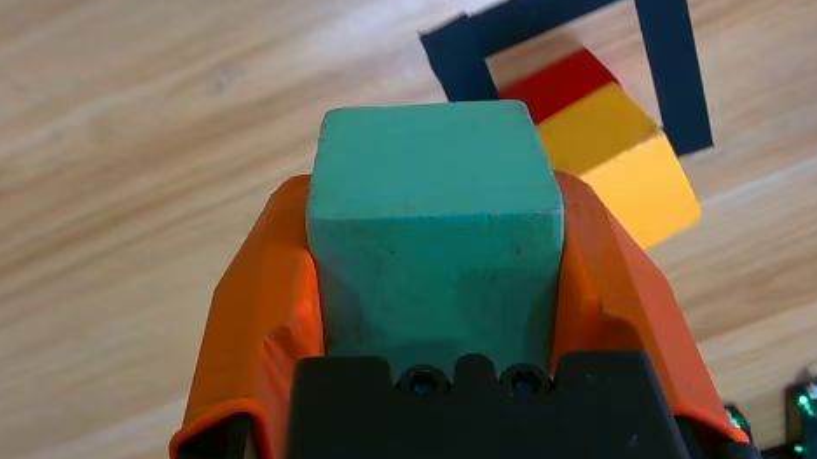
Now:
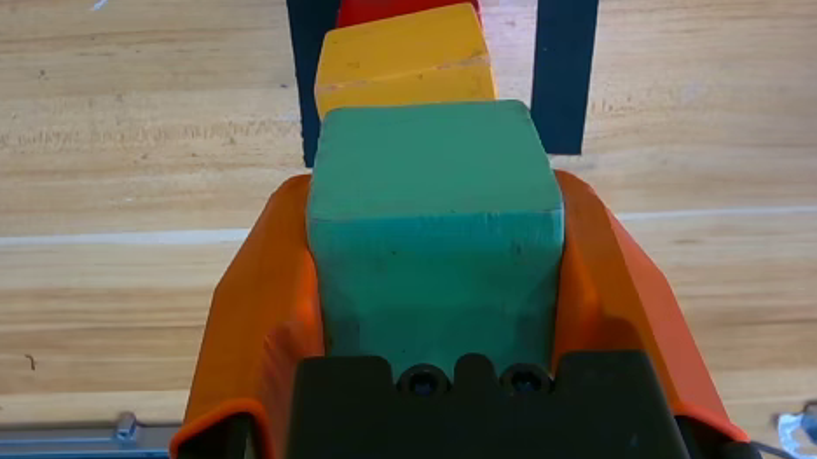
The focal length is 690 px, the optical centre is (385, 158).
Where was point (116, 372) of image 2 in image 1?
hidden
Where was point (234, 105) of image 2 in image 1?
hidden
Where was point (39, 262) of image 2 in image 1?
hidden
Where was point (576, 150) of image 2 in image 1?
[710, 144]
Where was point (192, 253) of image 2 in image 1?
hidden
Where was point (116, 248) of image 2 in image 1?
hidden
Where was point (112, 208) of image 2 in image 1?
hidden
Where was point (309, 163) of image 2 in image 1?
hidden
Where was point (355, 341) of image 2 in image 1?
moved
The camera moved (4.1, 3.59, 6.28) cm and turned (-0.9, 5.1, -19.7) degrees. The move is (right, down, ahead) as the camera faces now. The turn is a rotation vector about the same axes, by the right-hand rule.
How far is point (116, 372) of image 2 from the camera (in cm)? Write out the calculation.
Same point in image 1: hidden, so can't triangulate
Depth by eye ≈ 31.4 cm
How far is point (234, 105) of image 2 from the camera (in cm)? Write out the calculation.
Same point in image 1: hidden, so can't triangulate
Depth by eye ≈ 24.4 cm
